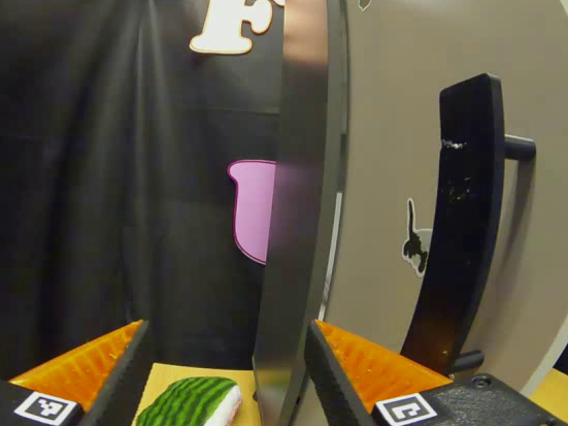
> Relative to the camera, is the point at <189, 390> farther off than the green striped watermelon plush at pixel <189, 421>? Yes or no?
Yes.
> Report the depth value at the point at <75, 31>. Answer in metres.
~0.469 metres.
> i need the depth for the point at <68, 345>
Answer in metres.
~0.587 metres.
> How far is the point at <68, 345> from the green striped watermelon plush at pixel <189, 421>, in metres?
~0.403 metres.
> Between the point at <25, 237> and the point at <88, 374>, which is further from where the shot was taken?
The point at <25, 237>.
